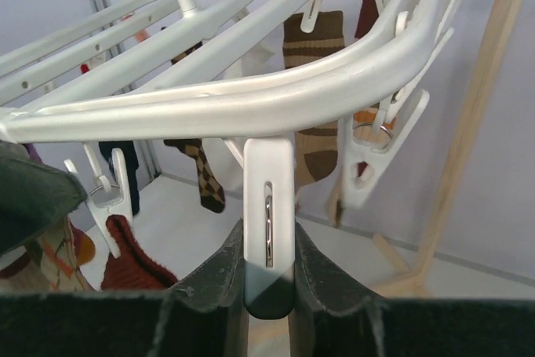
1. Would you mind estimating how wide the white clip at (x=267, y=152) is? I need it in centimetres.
About 1.5 centimetres
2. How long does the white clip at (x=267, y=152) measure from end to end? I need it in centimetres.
About 5.6 centimetres
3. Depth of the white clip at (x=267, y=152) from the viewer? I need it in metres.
About 0.102 metres
